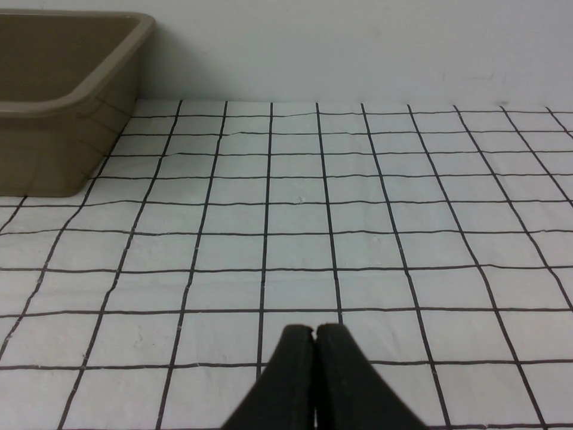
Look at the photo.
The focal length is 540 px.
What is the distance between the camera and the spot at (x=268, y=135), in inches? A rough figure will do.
21 in.
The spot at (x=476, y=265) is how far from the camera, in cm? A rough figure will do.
37 cm.
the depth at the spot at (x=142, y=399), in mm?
285 mm.
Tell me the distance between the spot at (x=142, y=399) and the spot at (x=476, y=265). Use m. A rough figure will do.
0.23 m.
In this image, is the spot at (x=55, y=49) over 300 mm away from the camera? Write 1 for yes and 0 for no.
1
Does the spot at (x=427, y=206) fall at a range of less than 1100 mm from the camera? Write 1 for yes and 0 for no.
1
